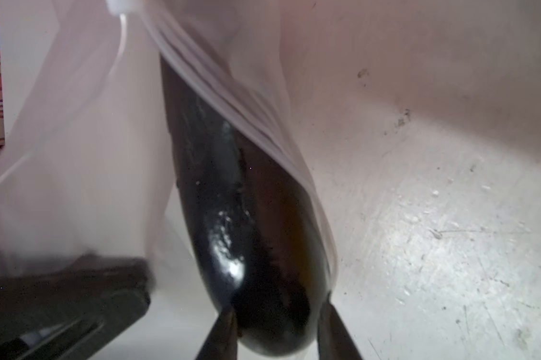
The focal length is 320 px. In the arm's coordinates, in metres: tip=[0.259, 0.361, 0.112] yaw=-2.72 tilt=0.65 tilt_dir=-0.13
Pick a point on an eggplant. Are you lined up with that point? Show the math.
Eggplant: at (268, 291)
Where the gripper would land if it went straight down: (281, 322)
Error right in the picture ≈ -0.001 m
Error up in the picture ≈ 0.012 m
Picture right, in the arm's axes = (cos(yaw), sin(yaw)) = (cos(-2.72), sin(-2.72)) = (-0.912, -0.409)
Picture up, in the arm's axes = (-sin(yaw), cos(yaw)) = (0.409, -0.912)
Move = error right × picture right + error up × picture up = -0.001 × (-0.912, -0.409) + 0.012 × (0.409, -0.912) = (0.006, -0.011) m
Goal = tip + move = (0.259, 0.361) + (0.006, -0.011) = (0.265, 0.350) m
Length of the move = √(0.006² + (-0.011)²) = 0.013 m
Lined up (within 0.02 m)? 0.013 < 0.02, so yes
